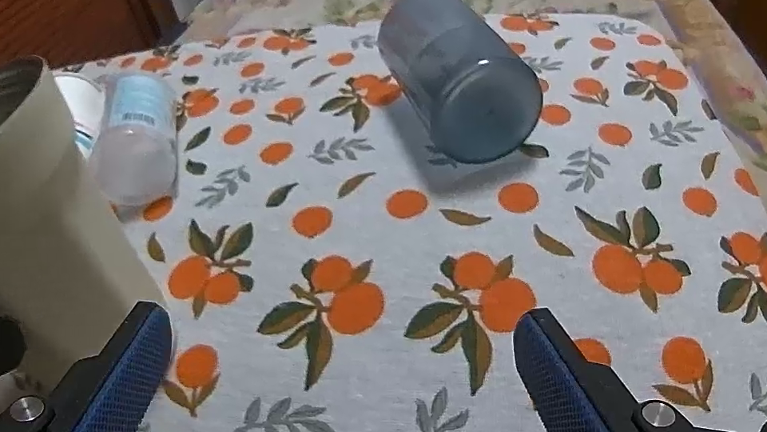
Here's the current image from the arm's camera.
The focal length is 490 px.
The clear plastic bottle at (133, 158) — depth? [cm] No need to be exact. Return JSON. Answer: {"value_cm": 27}
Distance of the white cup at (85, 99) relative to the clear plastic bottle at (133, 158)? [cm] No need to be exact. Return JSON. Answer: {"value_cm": 9}
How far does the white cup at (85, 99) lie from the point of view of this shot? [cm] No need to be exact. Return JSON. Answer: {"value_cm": 32}
